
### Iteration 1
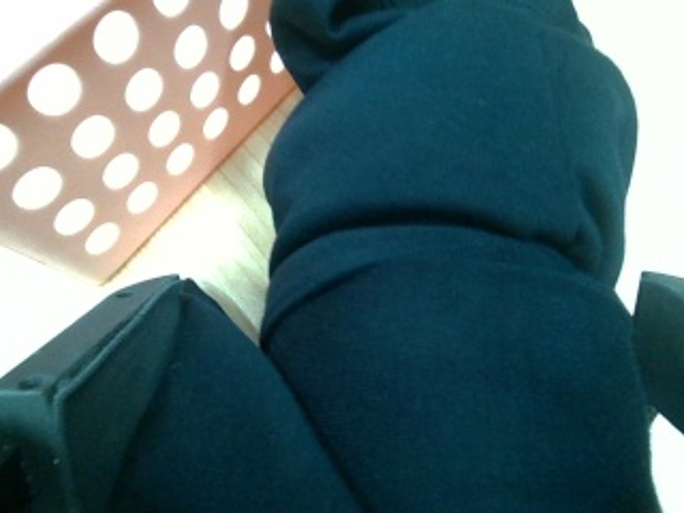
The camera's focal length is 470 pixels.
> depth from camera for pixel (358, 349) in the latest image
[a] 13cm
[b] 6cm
b

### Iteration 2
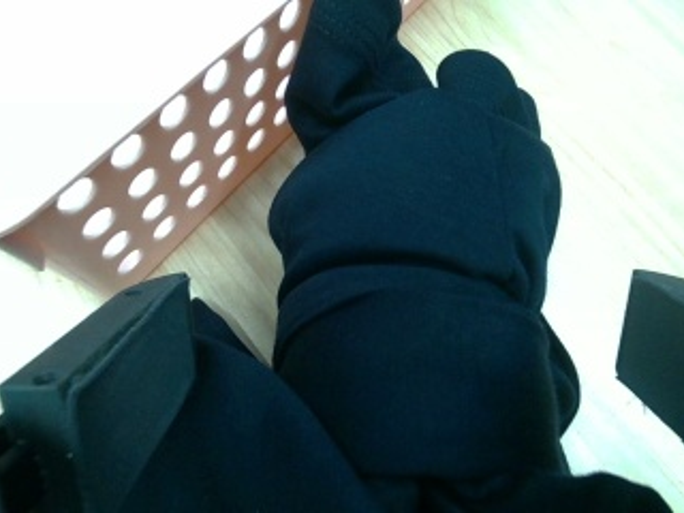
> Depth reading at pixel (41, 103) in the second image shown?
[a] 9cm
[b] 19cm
b
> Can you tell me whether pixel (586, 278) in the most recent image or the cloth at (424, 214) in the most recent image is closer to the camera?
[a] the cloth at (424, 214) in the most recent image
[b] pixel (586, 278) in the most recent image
a
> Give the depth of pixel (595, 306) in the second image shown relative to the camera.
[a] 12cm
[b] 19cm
b
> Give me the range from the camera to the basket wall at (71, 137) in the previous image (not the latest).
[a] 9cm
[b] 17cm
a
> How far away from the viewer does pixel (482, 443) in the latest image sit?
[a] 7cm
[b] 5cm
a
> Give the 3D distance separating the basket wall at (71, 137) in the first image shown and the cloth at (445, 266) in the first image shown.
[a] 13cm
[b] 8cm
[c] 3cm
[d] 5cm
b
